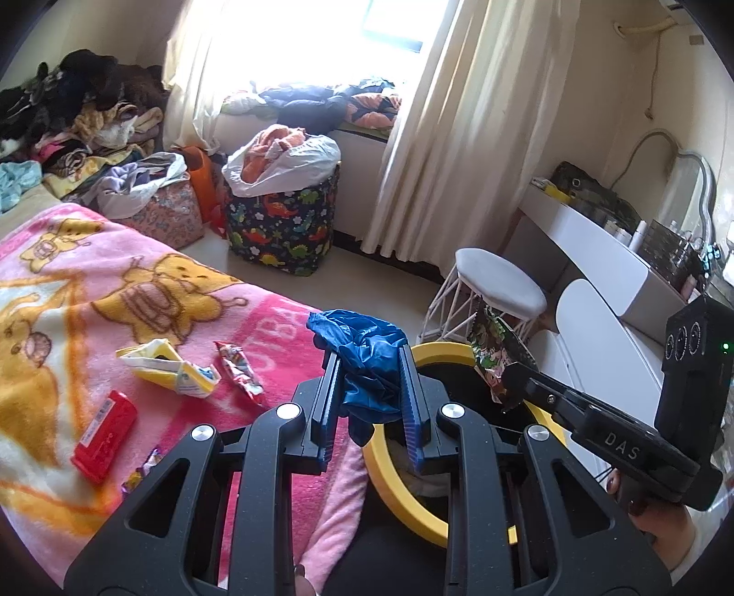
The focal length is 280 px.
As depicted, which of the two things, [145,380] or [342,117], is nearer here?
[145,380]

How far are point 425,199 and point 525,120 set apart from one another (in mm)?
616

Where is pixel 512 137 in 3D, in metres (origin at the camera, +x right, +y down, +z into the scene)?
(0.630, -0.670, 0.975)

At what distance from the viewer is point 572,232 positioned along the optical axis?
0.735 metres

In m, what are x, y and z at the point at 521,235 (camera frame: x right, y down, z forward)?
(0.788, -0.287, 1.271)

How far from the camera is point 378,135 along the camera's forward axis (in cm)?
124.0

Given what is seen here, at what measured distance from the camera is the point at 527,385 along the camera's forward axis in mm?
146

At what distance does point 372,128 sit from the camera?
1.233 m

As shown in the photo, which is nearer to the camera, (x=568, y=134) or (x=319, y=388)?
(x=319, y=388)

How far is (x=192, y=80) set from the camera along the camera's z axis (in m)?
1.003

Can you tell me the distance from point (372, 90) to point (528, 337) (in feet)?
4.523

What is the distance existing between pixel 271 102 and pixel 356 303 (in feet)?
3.916

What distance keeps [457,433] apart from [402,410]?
0.029m

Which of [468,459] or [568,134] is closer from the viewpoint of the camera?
[468,459]

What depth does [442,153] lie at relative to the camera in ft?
3.663

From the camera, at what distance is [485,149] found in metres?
1.074

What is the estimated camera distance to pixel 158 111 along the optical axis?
41.61 inches

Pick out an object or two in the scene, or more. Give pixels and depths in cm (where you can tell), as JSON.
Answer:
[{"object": "yellow-rimmed bin", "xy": [394, 478], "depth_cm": 19.7}, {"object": "floral bag", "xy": [170, 216], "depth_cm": 105.5}, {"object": "pink cartoon blanket", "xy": [92, 294]}, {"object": "red box", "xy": [106, 429]}, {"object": "dinosaur-print laundry basket", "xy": [282, 229], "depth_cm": 111.2}, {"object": "crumpled blue plastic wrapper", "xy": [363, 349], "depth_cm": 11.6}]
